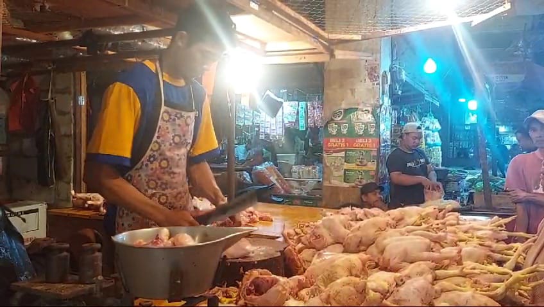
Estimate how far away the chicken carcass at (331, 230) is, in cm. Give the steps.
Endpoints: (309, 245), (342, 221)
Actual size ≈ 24.9 cm
Apparent size = √((342 - 309)² + (245 - 221)²) = 41 px
Focal length ≈ 490 px
Distance = focal length · actual size / apparent size = 490 · 24.9 / 41 = 297.6 cm
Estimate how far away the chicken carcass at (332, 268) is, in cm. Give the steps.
Endpoints: (304, 275), (369, 259)
Actual size ≈ 29.5 cm
Apparent size = √((369 - 304)² + (275 - 259)²) = 67 px
Distance = focal length · actual size / apparent size = 490 · 29.5 / 67 = 215.7 cm
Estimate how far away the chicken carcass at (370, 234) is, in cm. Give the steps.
Endpoints: (344, 251), (386, 217)
Actual size ≈ 30.2 cm
Apparent size = √((386 - 344)² + (251 - 217)²) = 54 px
Distance = focal length · actual size / apparent size = 490 · 30.2 / 54 = 274.0 cm
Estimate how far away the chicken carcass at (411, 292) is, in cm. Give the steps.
Endpoints: (389, 297), (435, 294)
Actual size ≈ 17.2 cm
Apparent size = √((435 - 389)² + (297 - 294)²) = 46 px
Distance = focal length · actual size / apparent size = 490 · 17.2 / 46 = 183.2 cm
